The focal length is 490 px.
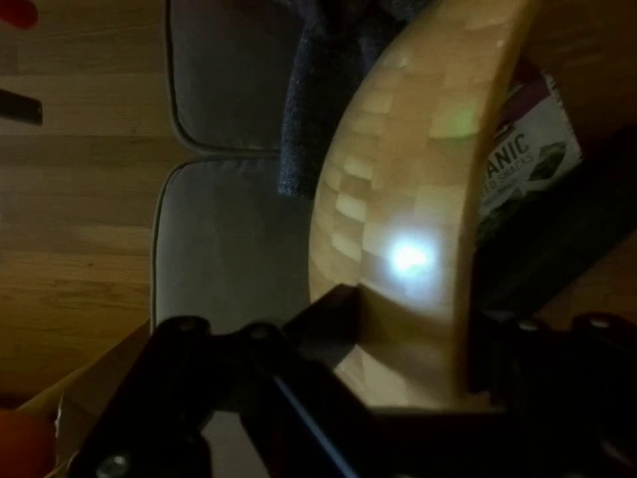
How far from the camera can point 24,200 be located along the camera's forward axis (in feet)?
3.01

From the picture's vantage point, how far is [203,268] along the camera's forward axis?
1.525 ft

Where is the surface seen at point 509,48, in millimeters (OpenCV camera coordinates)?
(50, -50, 132)

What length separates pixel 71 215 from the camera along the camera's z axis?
35.91 inches

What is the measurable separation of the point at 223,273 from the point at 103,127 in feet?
1.89

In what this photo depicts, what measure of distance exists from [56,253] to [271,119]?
2.245 feet

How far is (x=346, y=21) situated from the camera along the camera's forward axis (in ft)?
1.23

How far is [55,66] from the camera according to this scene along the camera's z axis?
0.88 metres

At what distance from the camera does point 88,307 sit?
3.059 feet

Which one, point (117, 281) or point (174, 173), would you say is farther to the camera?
point (117, 281)

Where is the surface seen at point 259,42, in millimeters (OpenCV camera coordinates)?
(-53, -177, 438)

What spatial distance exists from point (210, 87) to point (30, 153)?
640 mm

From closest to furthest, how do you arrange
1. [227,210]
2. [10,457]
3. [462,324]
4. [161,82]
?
[462,324], [227,210], [10,457], [161,82]

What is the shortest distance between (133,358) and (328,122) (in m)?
0.47

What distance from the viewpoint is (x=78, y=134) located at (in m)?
0.89

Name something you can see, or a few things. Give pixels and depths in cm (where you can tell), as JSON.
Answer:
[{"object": "dark cylinder", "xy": [579, 218], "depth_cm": 21.1}, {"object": "sofa seat", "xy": [227, 253], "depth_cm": 46.1}, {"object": "bowl", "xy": [413, 193]}, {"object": "snack packet", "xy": [532, 149]}]

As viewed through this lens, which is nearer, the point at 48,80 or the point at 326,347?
the point at 326,347

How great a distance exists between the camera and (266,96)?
44.5 centimetres
